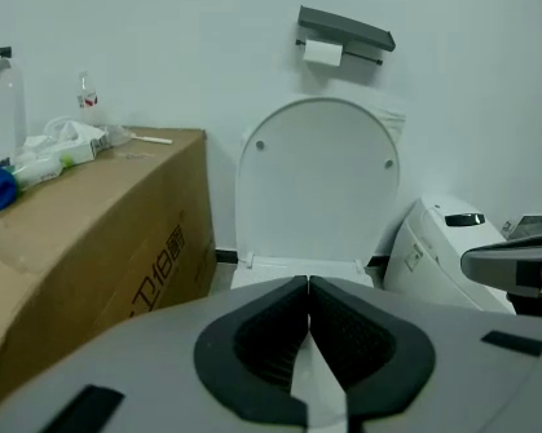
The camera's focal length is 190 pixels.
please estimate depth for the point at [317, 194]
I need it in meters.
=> 0.407 meters.
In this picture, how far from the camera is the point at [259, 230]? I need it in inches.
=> 18.2 inches.
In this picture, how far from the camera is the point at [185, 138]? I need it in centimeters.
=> 55.4 centimeters.
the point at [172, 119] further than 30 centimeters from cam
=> Yes.
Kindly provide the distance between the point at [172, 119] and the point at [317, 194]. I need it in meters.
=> 0.565 meters.
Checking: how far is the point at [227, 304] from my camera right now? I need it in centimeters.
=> 8.7 centimeters.
